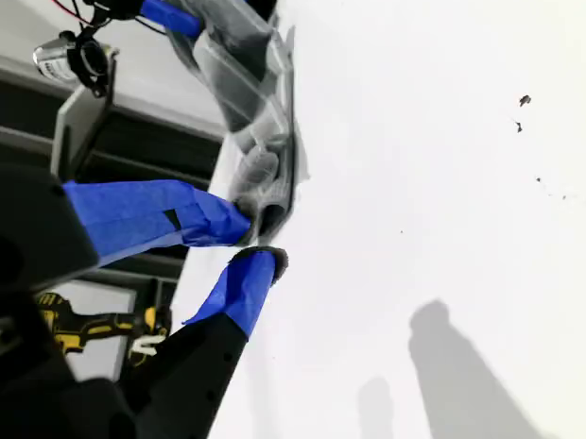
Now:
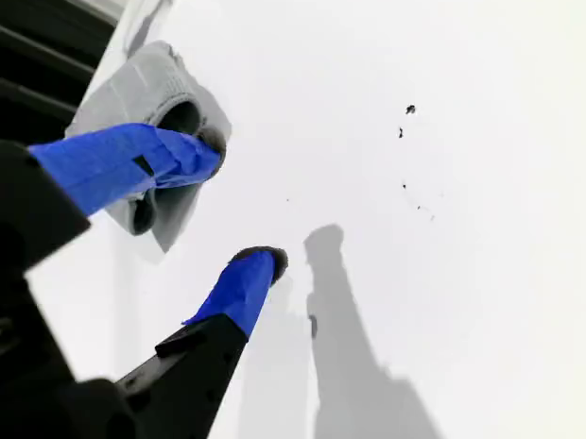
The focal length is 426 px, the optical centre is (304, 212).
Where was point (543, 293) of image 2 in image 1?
out of view
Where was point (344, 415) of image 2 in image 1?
out of view
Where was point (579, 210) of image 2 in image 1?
out of view
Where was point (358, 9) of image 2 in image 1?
[457, 43]
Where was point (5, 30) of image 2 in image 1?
[143, 163]
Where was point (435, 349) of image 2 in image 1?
out of view
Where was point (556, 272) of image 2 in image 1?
out of view
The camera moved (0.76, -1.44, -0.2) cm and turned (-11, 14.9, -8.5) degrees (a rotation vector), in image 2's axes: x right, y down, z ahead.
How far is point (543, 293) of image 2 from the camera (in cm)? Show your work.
Match in image 1: out of view, so can't triangulate
Depth ≈ 10.3 cm
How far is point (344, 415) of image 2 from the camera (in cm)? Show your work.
Match in image 1: out of view, so can't triangulate
Depth ≈ 12.9 cm
